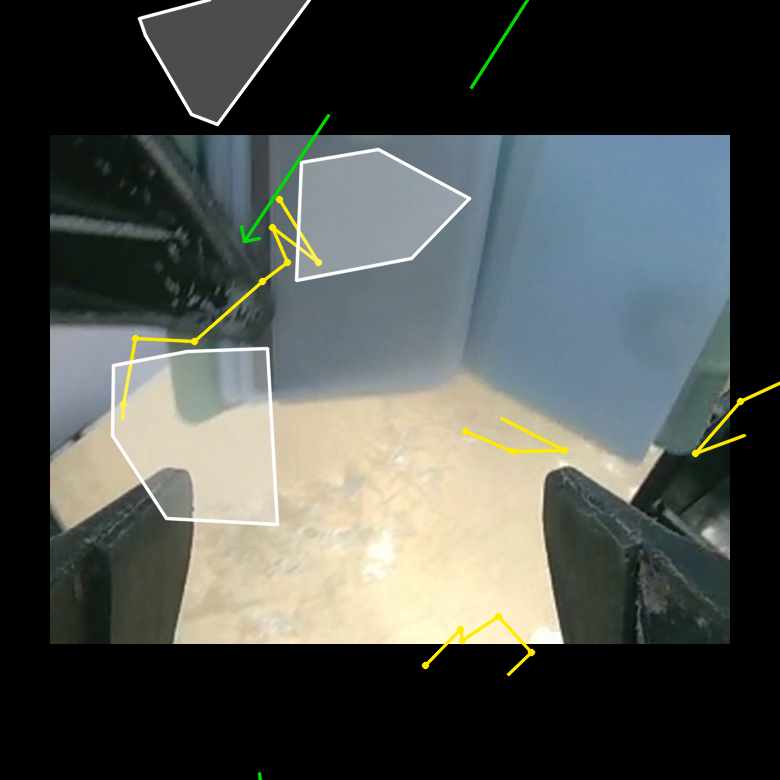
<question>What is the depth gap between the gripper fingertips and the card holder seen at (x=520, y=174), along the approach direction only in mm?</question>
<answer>75 mm</answer>
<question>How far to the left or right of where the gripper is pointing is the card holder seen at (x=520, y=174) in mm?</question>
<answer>36 mm to the right</answer>
